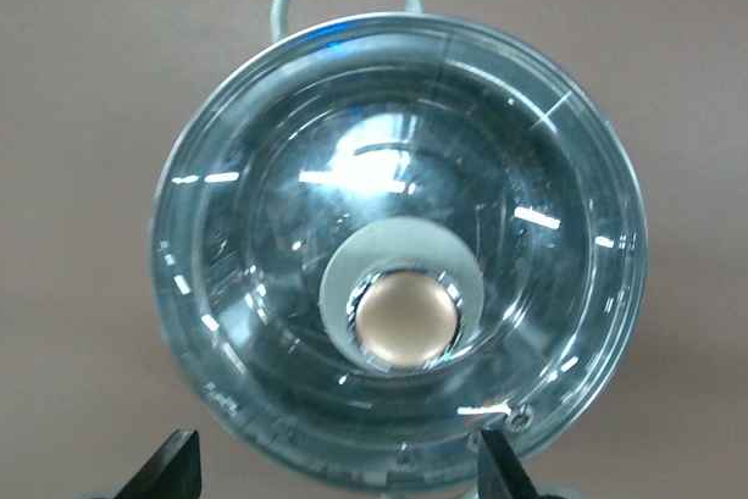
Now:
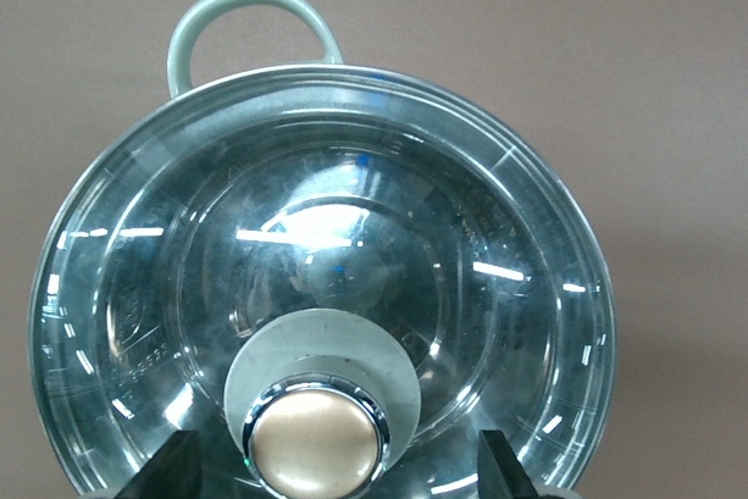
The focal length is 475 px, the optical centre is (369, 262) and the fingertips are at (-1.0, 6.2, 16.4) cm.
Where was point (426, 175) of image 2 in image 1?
[475, 124]
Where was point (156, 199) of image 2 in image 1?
[242, 141]
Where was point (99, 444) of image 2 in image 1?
[192, 349]
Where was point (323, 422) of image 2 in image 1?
[415, 300]
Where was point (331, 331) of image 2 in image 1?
[413, 236]
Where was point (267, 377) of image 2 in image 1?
[360, 272]
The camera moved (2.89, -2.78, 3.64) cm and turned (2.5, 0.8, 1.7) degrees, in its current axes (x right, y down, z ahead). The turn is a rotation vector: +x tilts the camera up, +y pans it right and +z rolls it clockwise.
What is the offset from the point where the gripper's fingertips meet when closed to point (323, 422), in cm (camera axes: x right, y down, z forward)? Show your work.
In image 1: (415, 300)
Lens distortion: small
Corrected for the turn = (415, 300) rotated by (-2.5, -0.8, -1.7) degrees = (410, 320)
Parallax in y = 320 - 422 = -102 px
Pixels from centre = 320 - 262 = 58 px
Depth = (focal length · move down - pixels from centre · move ahead) / parallax = (475 · (-2.78) - 58 · 3.64) / (-102) = (-1320.5 - 211.12) / (-102) = -1531.62 / (-102) = 15.0 cm
Right of the camera = (x - centre x) · depth / focal length = (323 - 369) · 15.0 / 475 = -1.5 cm
Down from the camera = (y - centre y) · depth / focal length = (422 - 262) · 15.0 / 475 = 5.1 cm
From the fingertips = (right, down, depth) - fingertips = (-1.5, 5.1, 15.0) - (-1.0, 6.2, 16.4) = (-0.5, -1.1, -1.4) cm
Between the fingers? maybe
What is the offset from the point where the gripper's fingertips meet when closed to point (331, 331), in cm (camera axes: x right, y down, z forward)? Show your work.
In image 1: (413, 236)
Lens distortion: small
Corrected for the turn = (413, 236) rotated by (-2.5, -0.8, -1.7) degrees = (406, 256)
Parallax in x = 406 - 331 = 75 px
Pixels from centre = 406 - 369 = 37 px
Depth = (focal length · move right - pixels from centre · move ahead) / parallax = (475 · 2.89 - 37 · 3.64) / 75 = (1372.75 - 134.68) / 75 = 1238.07 / 75 = 16.5 cm
Right of the camera = (x - centre x) · depth / focal length = (331 - 369) · 16.5 / 475 = -1.3 cm
Down from the camera = (y - centre y) · depth / focal length = (331 - 262) · 16.5 / 475 = 2.4 cm
From the fingertips = (right, down, depth) - fingertips = (-1.3, 2.4, 16.5) - (-1.0, 6.2, 16.4) = (-0.3, -3.8, 0.1) cm
Between the fingers? no
